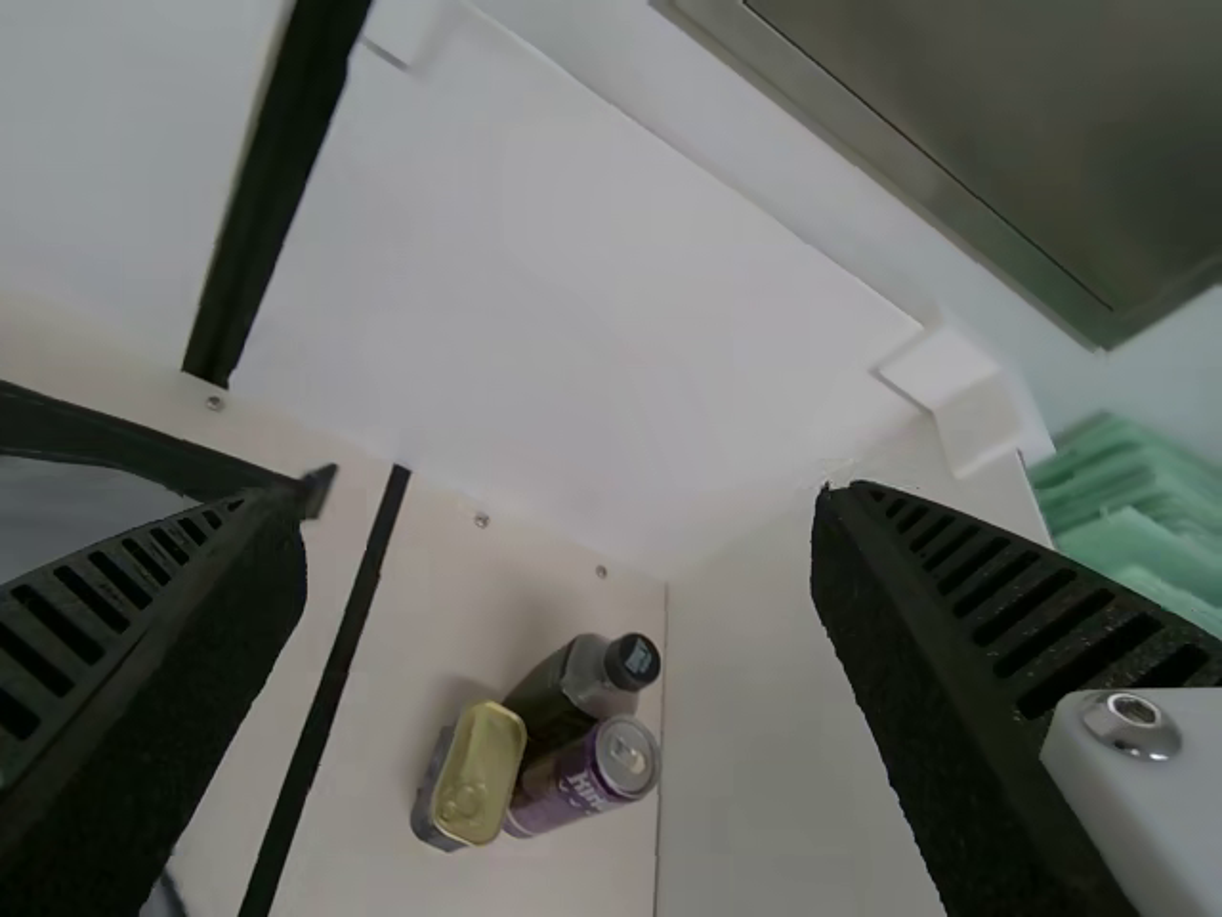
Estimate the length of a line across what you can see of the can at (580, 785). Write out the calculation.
True size ≈ 4.8 cm
Opposite edges: (562, 749), (595, 814)
Size in the image = √((595 − 562)² + (814 − 749)²) = 73 px
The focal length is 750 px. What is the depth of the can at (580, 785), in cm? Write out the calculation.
Depth = focal length × true size ÷ size in the image = 750 × 4.8 ÷ 73 = 49.3 cm
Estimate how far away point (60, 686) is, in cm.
7.2
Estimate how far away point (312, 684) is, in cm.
56.2
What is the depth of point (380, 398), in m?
0.65
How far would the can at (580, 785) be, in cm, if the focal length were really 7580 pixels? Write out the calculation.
Depth = focal length × true size ÷ size in the image = 7580 × 4.8 ÷ 73 = 498.4 cm
